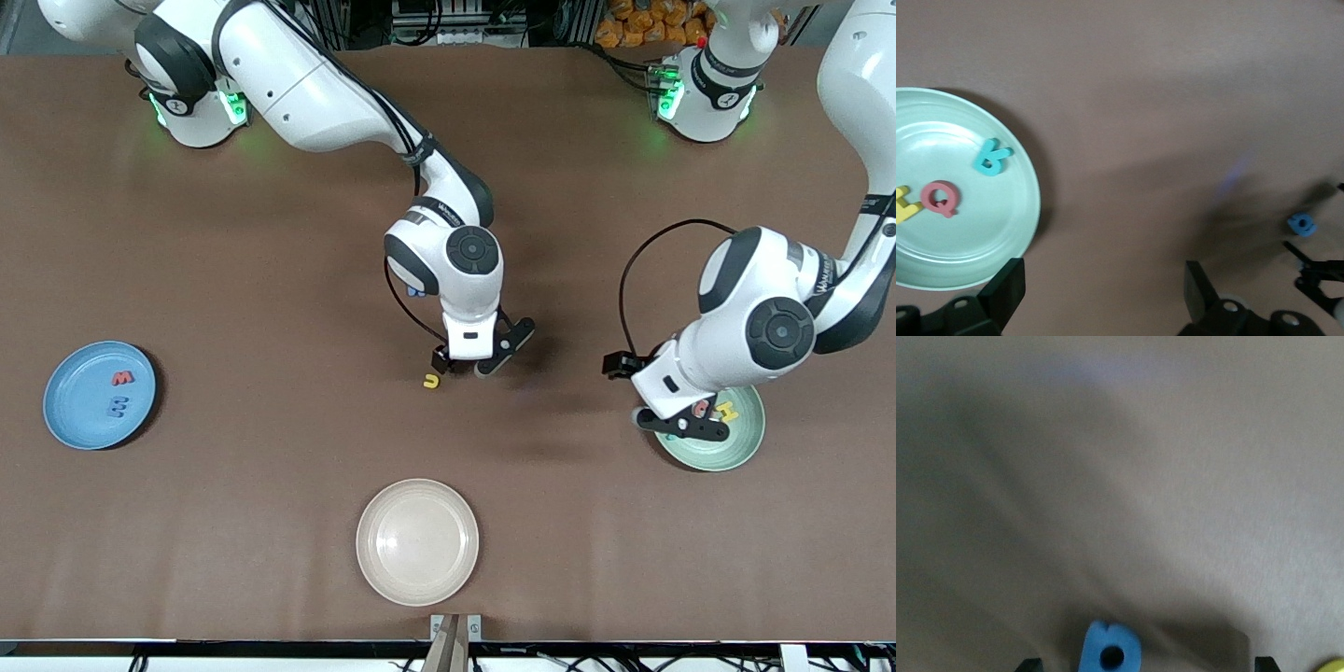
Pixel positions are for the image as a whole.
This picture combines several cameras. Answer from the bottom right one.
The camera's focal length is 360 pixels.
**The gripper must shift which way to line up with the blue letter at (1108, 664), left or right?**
left

